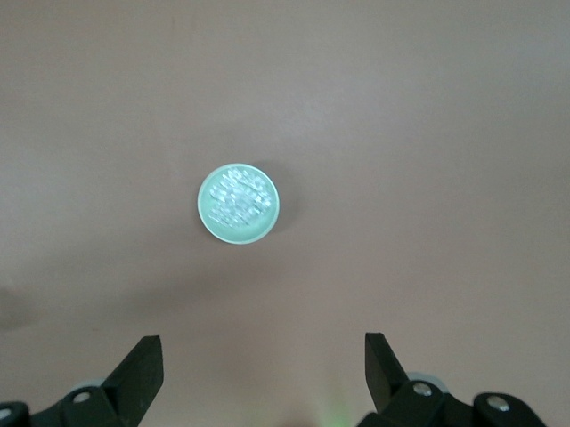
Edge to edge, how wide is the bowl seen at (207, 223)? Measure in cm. 14.0cm
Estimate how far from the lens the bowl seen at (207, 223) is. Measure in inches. 23.6in
